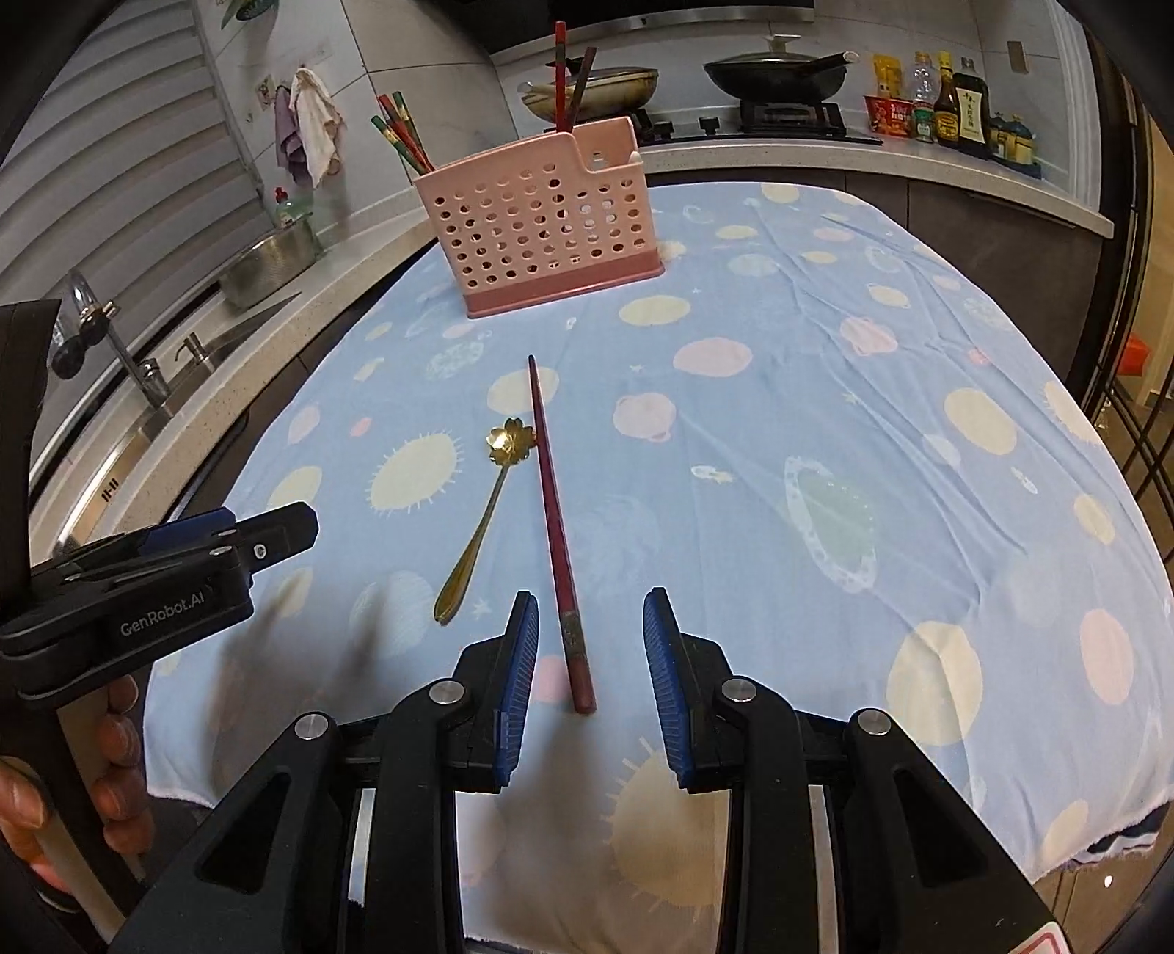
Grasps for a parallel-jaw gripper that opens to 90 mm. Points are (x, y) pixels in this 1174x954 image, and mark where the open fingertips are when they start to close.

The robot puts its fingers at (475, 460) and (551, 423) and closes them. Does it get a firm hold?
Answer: Yes

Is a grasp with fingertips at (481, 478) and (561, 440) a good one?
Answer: No

